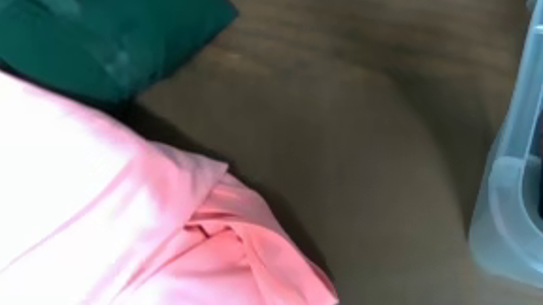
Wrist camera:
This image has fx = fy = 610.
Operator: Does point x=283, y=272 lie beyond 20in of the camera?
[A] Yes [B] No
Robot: B
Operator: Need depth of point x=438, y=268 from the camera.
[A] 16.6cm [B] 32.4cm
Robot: B
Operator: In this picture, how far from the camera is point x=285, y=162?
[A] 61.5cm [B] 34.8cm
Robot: B
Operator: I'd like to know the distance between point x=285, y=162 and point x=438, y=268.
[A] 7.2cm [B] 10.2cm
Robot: B
